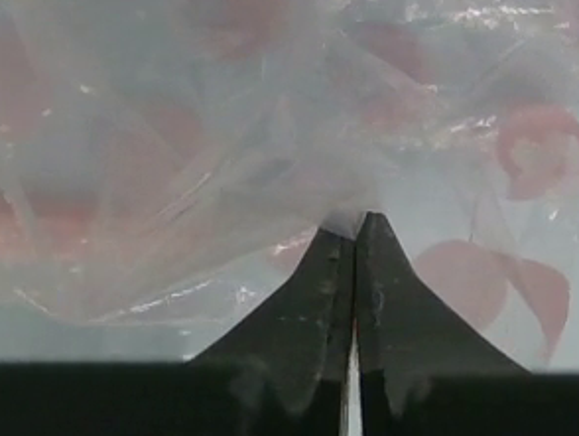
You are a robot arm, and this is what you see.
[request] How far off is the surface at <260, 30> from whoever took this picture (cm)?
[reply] 17.2 cm.
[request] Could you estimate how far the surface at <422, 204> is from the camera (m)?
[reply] 0.197 m.
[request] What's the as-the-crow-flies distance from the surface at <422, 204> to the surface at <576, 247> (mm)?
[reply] 47 mm.
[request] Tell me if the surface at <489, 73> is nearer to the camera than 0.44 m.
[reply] Yes.
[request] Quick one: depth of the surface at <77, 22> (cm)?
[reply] 16.9 cm.
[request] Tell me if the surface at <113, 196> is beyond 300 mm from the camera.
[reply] No.
